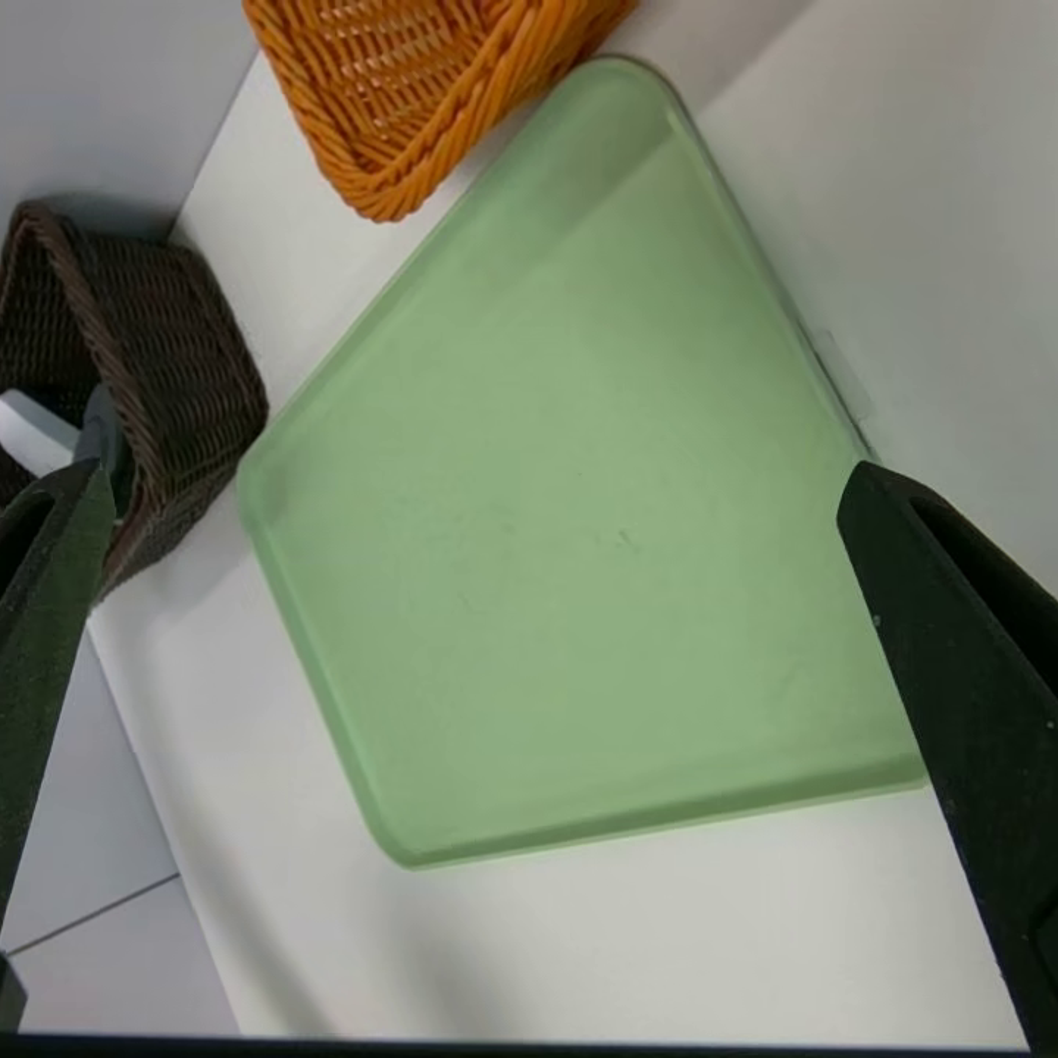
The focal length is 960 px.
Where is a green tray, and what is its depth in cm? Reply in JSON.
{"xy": [541, 475], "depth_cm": 40.8}
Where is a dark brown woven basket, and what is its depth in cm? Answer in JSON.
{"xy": [110, 313], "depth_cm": 52.0}
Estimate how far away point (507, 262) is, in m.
0.394
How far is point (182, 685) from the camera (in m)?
0.795
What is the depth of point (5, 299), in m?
0.593
